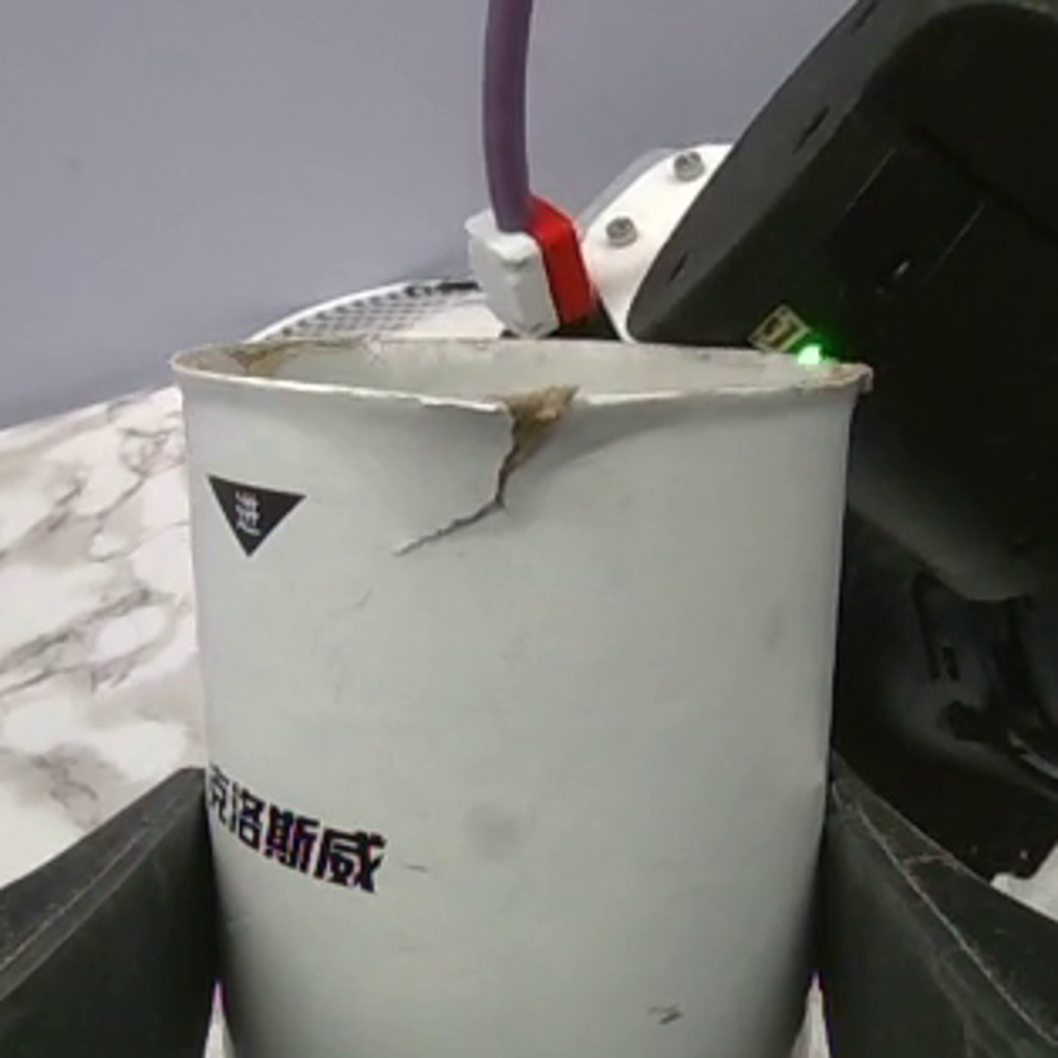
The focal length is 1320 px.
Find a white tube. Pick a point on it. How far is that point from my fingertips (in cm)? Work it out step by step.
Where the fingertips would meet: pixel (528, 802), depth: about 14.9 cm
White tube: pixel (520, 584), depth: about 10.3 cm
Forward = object depth - fingertip depth = 10.3 - 14.9 = -4.6 cm
Right of the fingertips: about 0.1 cm
Down from the fingertips: about -2.3 cm
Straight-line distance = sqrt(forward^2 + right^2 + down^2) = sqrt((-4.6)^2 + 0.1^2 + (-2.3)^2) = 5.1 cm
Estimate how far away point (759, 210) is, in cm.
14.8
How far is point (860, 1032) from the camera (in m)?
0.120
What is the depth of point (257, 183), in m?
0.677
